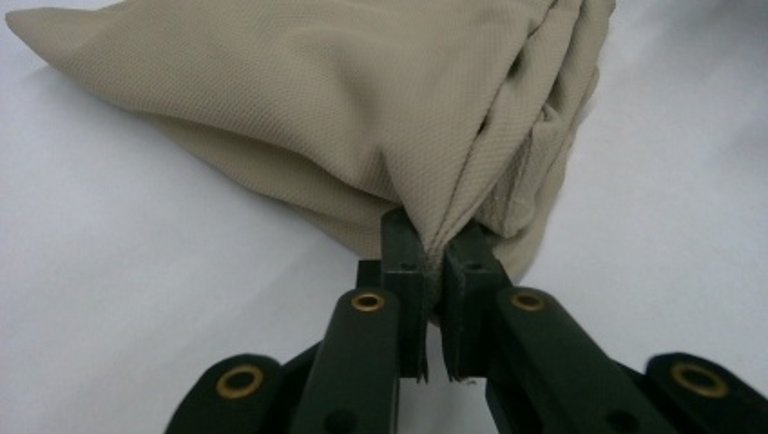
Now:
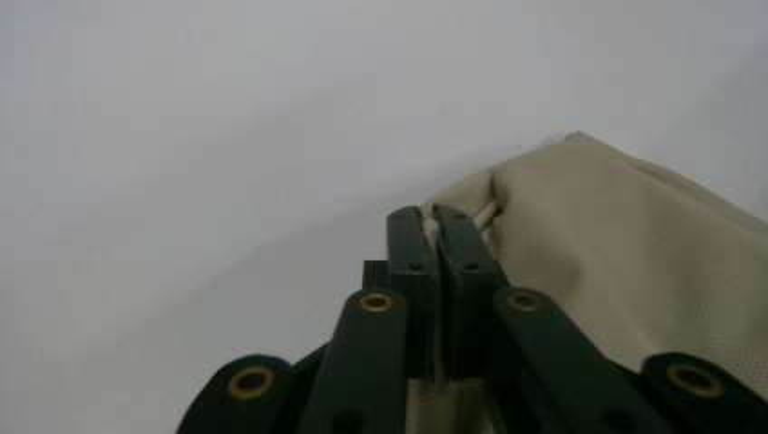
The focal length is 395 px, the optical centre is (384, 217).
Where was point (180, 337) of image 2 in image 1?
[26, 151]
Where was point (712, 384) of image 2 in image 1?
on the gripper
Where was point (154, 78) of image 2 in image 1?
out of view
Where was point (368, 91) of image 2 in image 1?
out of view
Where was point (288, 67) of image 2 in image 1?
out of view
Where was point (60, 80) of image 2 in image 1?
out of view
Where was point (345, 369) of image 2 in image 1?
on the gripper
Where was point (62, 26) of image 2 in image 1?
out of view
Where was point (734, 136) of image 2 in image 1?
out of view
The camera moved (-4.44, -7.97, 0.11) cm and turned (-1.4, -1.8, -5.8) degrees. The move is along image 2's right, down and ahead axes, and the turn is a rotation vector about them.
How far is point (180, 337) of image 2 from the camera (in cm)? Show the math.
Same point in image 1: (26, 151)
Lens distortion: small
Corrected for the turn = (26, 151) rotated by (1.4, 1.8, 5.8) degrees = (55, 108)
Parallax in y = 108 − 337 = -229 px
Pixels from centre = 108 − 217 = -109 px
Depth = (focal length × move down − pixels from centre × move ahead) ÷ parallax = (395 × (-7.97) − (-109) × 0.11) ÷ (-229) = (-3148.15 − (-11.99)) ÷ (-229) = -3136.16 ÷ (-229) = 13.7 cm
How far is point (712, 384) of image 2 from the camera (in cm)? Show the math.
Same point in image 1: it moves with the camera, so can't triangulate
Depth ≈ 5.5 cm
